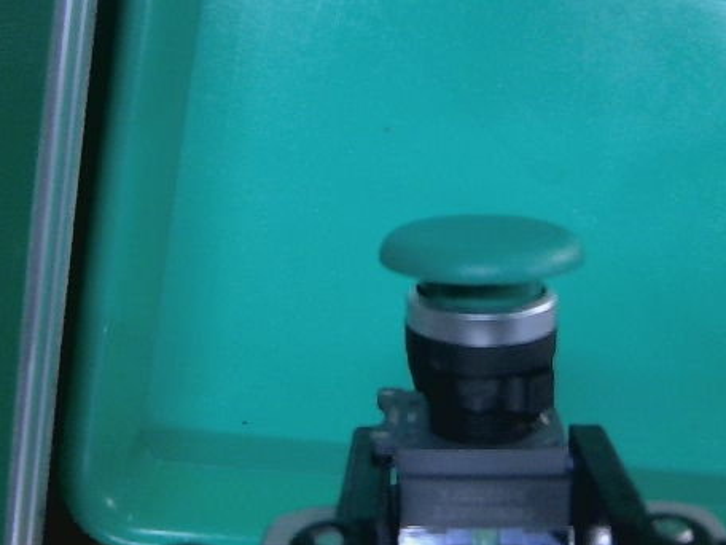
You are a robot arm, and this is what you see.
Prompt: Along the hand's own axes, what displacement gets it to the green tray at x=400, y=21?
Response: left by 2.0 centimeters / up by 11.0 centimeters / forward by 11.5 centimeters

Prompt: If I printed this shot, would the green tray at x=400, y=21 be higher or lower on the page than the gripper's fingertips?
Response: higher

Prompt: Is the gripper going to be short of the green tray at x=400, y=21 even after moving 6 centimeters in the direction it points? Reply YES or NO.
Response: YES

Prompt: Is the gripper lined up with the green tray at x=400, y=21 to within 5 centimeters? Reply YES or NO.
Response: NO

